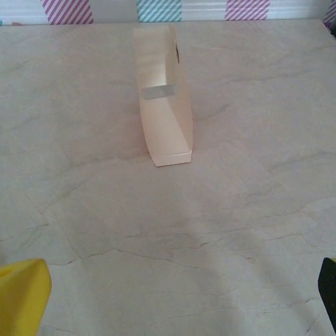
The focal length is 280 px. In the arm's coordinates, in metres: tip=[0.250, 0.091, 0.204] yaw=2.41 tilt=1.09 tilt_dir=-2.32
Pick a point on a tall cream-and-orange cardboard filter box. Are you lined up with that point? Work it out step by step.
Tall cream-and-orange cardboard filter box: at (165, 105)
Where the gripper would land, going straight down: (178, 333)
Gap right in the image ≈ -0.017 m
Gap up in the image ≈ 0.218 m
Image right, in the arm's axes = (cos(yaw), sin(yaw)) = (cos(2.41), sin(2.41)) = (-0.744, 0.668)
Image up, in the arm's axes = (-sin(yaw), cos(yaw)) = (-0.668, -0.744)
Move = gap right · image right + gap up · image up = -0.017 · (-0.744, 0.668) + 0.218 · (-0.668, -0.744) = (-0.133, -0.174) m
Target = tip + move = (0.250, 0.091) + (-0.133, -0.174) = (0.117, -0.083) m
Distance to move = √((-0.133)² + (-0.174)²) = 0.219 m
Lined up (within 0.02 m)? 0.219 ≥ 0.02, so no
